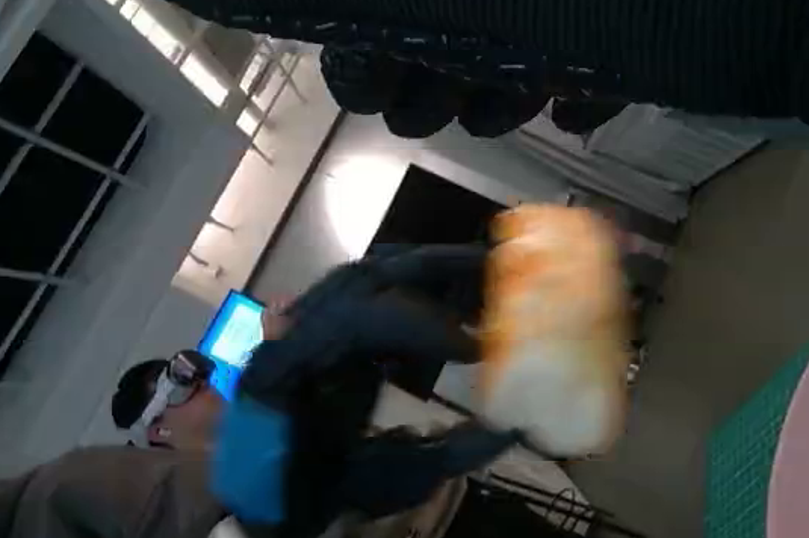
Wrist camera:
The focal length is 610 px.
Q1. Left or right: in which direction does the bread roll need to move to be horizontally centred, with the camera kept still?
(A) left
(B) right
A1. (A)

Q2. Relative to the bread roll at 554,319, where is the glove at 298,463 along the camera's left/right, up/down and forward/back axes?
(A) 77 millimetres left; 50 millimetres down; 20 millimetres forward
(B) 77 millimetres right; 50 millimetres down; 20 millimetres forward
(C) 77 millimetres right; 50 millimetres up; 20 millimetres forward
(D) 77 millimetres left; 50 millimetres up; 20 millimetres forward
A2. (A)

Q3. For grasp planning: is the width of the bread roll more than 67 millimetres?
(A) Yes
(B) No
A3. (B)

